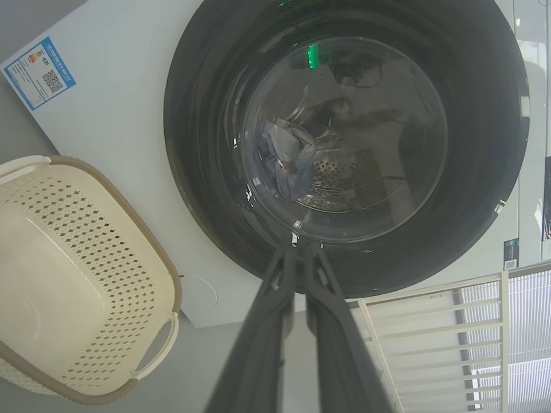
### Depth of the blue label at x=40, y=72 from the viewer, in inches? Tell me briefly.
The camera sees the blue label at x=40, y=72 at a depth of 14.5 in.

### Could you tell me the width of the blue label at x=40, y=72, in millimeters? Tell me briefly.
The blue label at x=40, y=72 measures 67 mm across.

